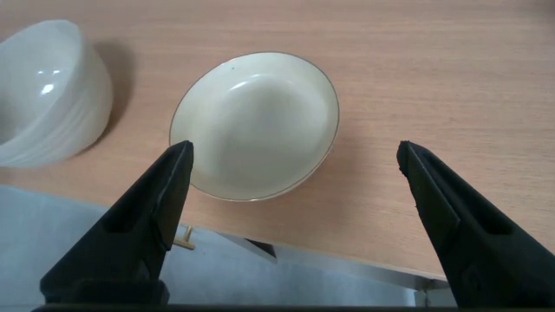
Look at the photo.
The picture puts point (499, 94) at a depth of 22.5 cm.
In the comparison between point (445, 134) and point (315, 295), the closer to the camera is point (445, 134).
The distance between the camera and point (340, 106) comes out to 24.5 cm.
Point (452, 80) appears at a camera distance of 24.0 cm.
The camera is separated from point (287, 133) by 24.0 cm.
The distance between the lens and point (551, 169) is 18.9 cm.
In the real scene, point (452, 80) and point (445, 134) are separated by 5.8 cm, point to point.
